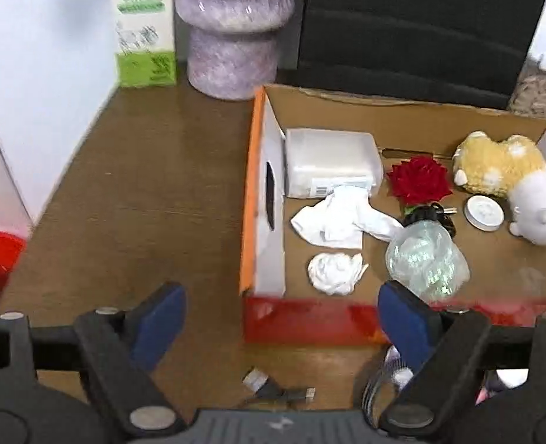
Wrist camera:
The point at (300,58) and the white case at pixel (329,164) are 0.144 m apart.
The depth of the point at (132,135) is 0.448 m.
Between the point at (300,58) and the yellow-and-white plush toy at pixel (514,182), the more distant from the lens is the point at (300,58).
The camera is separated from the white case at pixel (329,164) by 0.379 m.
